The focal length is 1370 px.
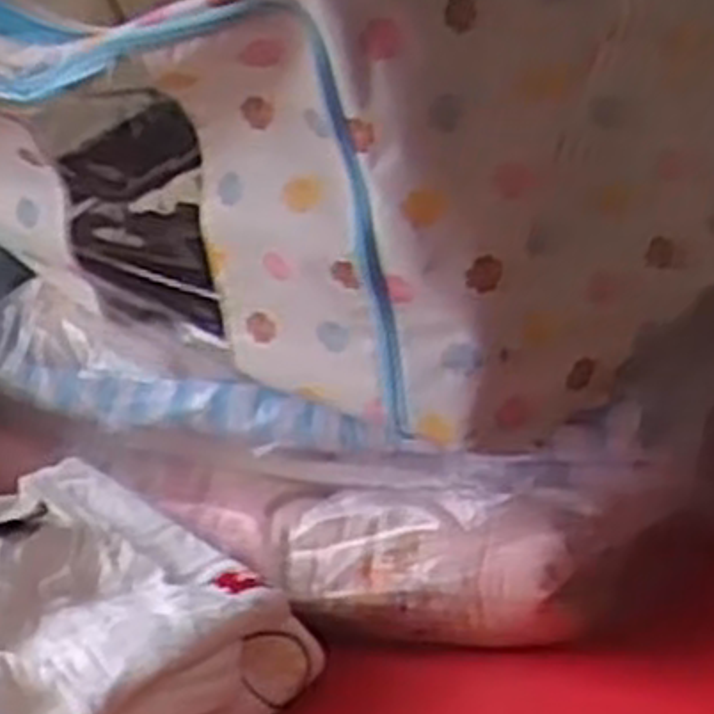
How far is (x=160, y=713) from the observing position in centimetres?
79.1

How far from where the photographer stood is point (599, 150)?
2.755 ft

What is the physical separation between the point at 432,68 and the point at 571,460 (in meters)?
0.28

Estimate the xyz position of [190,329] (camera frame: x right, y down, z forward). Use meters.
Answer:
(-0.117, -0.019, 0.956)

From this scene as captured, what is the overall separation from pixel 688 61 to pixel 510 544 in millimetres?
316

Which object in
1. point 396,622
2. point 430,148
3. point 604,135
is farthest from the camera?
point 396,622

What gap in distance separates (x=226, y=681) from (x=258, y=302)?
9.37 inches

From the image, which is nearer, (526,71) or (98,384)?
(526,71)

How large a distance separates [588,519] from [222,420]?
254 millimetres

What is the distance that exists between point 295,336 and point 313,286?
0.147ft

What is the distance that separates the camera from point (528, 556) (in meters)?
0.88

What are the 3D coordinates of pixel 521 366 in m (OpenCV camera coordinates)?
(0.094, 0.006, 0.815)

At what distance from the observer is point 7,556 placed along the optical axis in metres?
0.85

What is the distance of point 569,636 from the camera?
0.94 meters

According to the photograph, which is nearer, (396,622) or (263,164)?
(263,164)

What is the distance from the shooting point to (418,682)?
3.010 feet

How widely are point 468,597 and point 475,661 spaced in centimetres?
6.3

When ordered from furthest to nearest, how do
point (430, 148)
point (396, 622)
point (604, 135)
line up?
point (396, 622), point (604, 135), point (430, 148)

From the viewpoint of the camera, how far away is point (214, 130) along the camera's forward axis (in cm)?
84.0

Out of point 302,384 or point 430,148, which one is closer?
point 430,148

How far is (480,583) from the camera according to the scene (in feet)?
2.92

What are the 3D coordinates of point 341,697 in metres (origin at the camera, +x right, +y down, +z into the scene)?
(-0.010, 0.225, 0.898)

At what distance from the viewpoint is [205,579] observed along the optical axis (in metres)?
0.90
